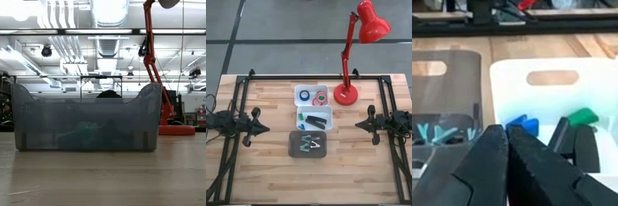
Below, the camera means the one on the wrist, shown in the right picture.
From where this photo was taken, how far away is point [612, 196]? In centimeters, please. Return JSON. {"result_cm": 7.0}
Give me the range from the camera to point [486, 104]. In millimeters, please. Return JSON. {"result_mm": 477}
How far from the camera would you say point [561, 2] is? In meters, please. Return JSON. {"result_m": 3.541}
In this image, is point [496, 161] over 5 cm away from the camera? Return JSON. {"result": true}
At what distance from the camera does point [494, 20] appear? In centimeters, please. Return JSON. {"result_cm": 74.9}
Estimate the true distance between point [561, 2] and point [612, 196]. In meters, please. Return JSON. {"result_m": 3.617}
